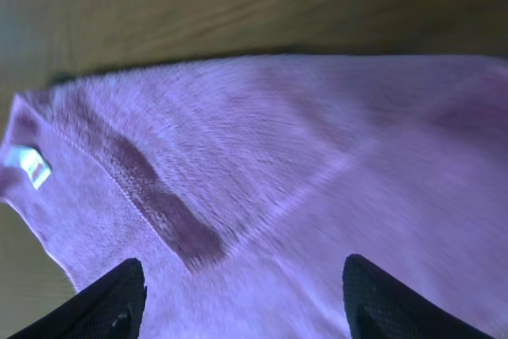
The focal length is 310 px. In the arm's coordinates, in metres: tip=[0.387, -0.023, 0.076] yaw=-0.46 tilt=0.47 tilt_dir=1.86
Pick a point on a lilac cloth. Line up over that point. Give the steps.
Lilac cloth: pixel (247, 168)
Spot straight below the gripper: (288, 216)
Error right in the image: about -0.025 m
Error up in the image: about 0.028 m
Image right, in the arm's axes = (cos(yaw), sin(yaw)) = (cos(-0.46), sin(-0.46)) = (0.896, -0.444)
Image up, in the arm's axes = (-sin(yaw), cos(yaw)) = (0.444, 0.896)
Move = error right * image right + error up * image up = -0.025 * (0.896, -0.444) + 0.028 * (0.444, 0.896) = (-0.010, 0.036) m
Target = tip + move = (0.387, -0.023) + (-0.010, 0.036) = (0.377, 0.013) m
Distance to move = sqrt((-0.010)^2 + 0.036^2) = 0.037 m
Lined up to begin with (within 0.02 m)? 0.037 >= 0.02, so no
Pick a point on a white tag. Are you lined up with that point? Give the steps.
White tag: pixel (24, 158)
Spot straight below the gripper: (288, 216)
Error right in the image: about -0.217 m
Error up in the image: about 0.028 m
Image right, in the arm's axes = (cos(yaw), sin(yaw)) = (cos(-0.46), sin(-0.46)) = (0.896, -0.444)
Image up, in the arm's axes = (-sin(yaw), cos(yaw)) = (0.444, 0.896)
Move = error right * image right + error up * image up = -0.217 * (0.896, -0.444) + 0.028 * (0.444, 0.896) = (-0.182, 0.121) m
Target = tip + move = (0.387, -0.023) + (-0.182, 0.121) = (0.205, 0.098) m
Distance to move = sqrt((-0.182)^2 + 0.121^2) = 0.219 m
Lined up (within 0.02 m)? 0.219 >= 0.02, so no
